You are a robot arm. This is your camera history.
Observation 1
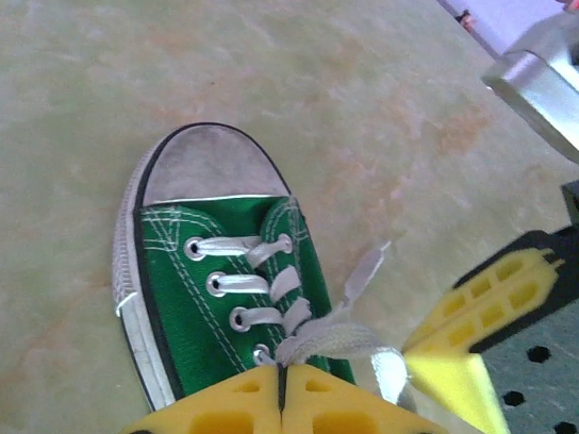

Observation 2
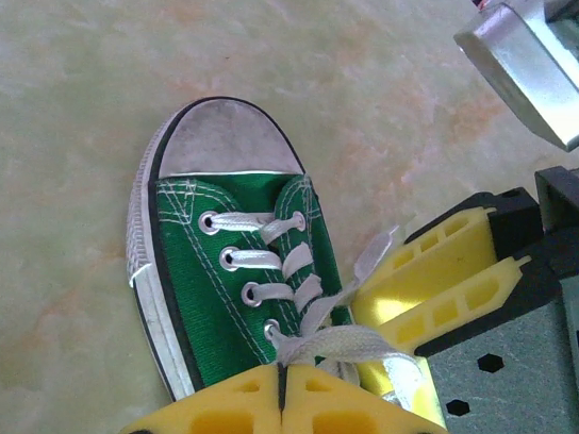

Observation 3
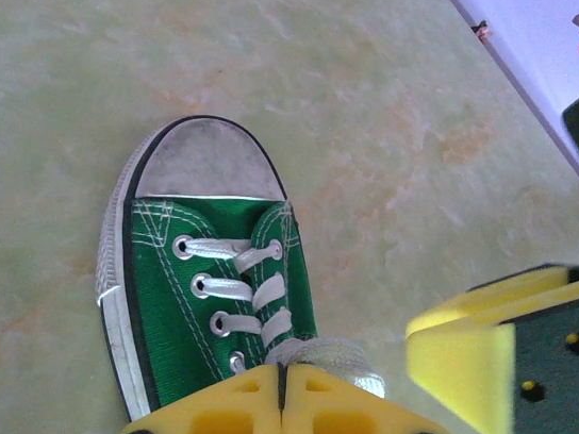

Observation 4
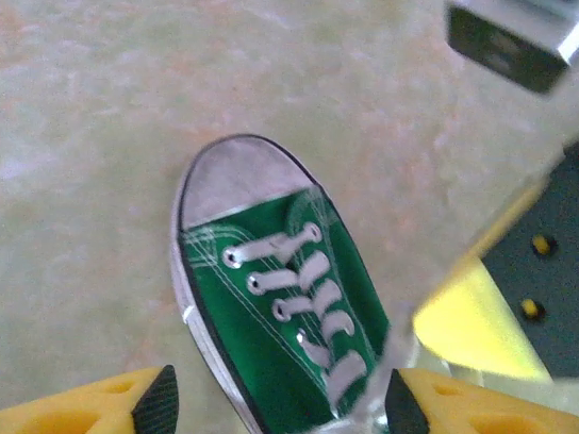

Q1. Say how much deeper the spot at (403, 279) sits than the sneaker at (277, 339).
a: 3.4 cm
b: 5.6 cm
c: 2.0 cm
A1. b: 5.6 cm

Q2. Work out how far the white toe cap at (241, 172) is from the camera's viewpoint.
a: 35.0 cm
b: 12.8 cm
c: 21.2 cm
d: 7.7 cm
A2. c: 21.2 cm

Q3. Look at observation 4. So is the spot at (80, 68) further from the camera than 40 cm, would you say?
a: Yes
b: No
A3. b: No

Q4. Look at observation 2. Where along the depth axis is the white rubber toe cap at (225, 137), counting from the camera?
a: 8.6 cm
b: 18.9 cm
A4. b: 18.9 cm

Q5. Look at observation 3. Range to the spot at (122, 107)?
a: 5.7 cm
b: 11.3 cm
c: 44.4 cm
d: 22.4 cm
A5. d: 22.4 cm

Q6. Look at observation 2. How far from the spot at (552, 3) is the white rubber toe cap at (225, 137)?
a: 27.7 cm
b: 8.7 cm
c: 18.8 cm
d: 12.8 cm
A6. d: 12.8 cm

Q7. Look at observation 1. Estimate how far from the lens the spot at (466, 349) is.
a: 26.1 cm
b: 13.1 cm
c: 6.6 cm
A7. b: 13.1 cm

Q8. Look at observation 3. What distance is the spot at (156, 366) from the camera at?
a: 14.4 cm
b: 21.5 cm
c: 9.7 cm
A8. a: 14.4 cm

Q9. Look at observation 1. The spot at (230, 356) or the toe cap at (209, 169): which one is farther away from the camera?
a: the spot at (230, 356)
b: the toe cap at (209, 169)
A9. b: the toe cap at (209, 169)

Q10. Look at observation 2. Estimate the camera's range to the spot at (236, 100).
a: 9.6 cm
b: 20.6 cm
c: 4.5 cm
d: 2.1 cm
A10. b: 20.6 cm

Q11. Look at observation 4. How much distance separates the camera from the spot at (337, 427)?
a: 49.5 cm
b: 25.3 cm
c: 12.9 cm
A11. c: 12.9 cm

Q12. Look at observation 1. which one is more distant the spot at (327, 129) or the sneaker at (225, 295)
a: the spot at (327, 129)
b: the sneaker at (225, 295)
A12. a: the spot at (327, 129)

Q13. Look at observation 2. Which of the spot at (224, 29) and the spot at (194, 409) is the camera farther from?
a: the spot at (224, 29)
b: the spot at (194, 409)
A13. a: the spot at (224, 29)

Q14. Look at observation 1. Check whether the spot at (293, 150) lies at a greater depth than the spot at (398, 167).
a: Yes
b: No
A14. b: No

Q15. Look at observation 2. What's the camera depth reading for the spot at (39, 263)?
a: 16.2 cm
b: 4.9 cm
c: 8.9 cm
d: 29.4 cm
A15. a: 16.2 cm

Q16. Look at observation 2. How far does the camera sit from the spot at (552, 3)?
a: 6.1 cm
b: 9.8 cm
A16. b: 9.8 cm

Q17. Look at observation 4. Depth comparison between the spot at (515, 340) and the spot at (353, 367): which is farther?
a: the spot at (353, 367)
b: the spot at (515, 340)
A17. a: the spot at (353, 367)

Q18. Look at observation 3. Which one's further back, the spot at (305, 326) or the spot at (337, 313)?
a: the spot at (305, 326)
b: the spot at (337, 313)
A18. b: the spot at (337, 313)

